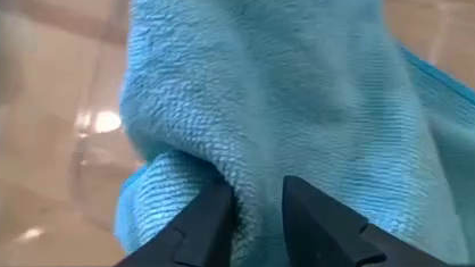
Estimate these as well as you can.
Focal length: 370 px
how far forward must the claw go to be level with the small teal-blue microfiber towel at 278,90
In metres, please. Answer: 0.021 metres.
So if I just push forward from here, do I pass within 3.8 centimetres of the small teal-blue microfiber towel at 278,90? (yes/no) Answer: Yes.
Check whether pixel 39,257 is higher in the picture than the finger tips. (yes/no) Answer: No.
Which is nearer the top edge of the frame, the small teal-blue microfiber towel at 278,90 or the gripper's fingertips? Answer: The small teal-blue microfiber towel at 278,90.
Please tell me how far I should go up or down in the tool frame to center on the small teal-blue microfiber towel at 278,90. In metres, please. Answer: Up: 0.026 metres.
